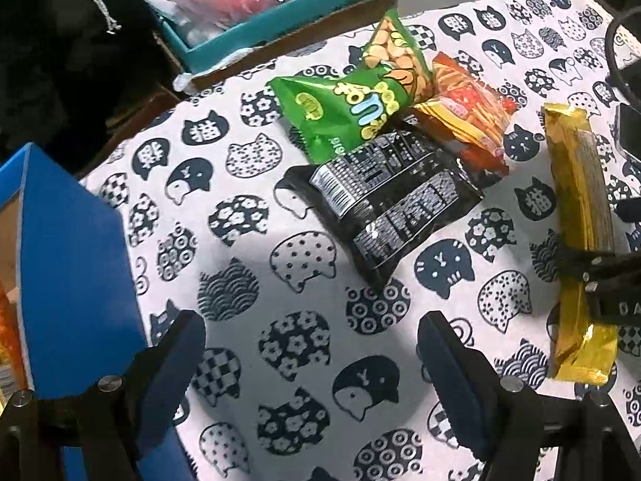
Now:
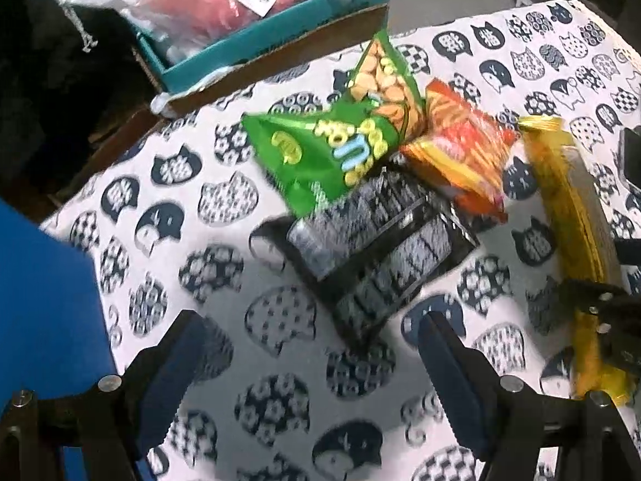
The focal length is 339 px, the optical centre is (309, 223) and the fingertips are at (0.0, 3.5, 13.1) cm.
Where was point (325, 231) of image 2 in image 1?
[345, 174]
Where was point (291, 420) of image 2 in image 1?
[312, 354]
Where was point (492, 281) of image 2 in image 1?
[497, 230]
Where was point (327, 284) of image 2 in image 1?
[347, 221]
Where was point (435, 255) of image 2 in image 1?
[444, 201]
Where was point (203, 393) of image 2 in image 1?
[228, 329]
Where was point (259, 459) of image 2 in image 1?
[281, 393]
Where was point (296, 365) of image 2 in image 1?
[318, 302]
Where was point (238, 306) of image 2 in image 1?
[264, 248]
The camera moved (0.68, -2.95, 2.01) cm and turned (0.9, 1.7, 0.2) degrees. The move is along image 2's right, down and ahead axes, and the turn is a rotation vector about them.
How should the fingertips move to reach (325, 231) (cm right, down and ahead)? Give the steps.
In image 1: (345, 174)
Lens distortion: small
Without the rotation = (345, 174) rotated by (-0.9, -1.7, -0.2) degrees = (335, 179)
Disparity in y = 179 - 231 = -52 px
Pixels from centre = 179 - 223 = -44 px
Depth = (focal length · move down - pixels from centre · move ahead) / disparity = (339 · (-2.95) - (-44) · 2.01) / (-52) = (-1000.05 - (-88.44)) / (-52) = -911.61 / (-52) = 17.5 cm
Right of the camera = (x - centre x) · depth / focal length = (325 - 309) · 17.5 / 339 = 0.8 cm
Down from the camera = (y - centre y) · depth / focal length = (231 - 223) · 17.5 / 339 = 0.4 cm
From the fingertips = (right, down, depth) - fingertips = (0.8, 0.4, 17.5) - (0.0, 3.5, 13.1) = (0.8, -3.1, 4.4) cm
Between the fingers? no
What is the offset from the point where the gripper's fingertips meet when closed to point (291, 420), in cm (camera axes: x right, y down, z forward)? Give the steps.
In image 1: (312, 354)
Lens distortion: too large to triangulate
Depth by eye ≈ 16.2 cm
Right of the camera ≈ -1.0 cm
Down from the camera ≈ 10.7 cm
From the fingertips = (right, down, depth) - fingertips = (-1.0, 10.7, 16.2) - (0.0, 3.5, 13.1) = (-1.0, 7.2, 3.1) cm
Between the fingers? no
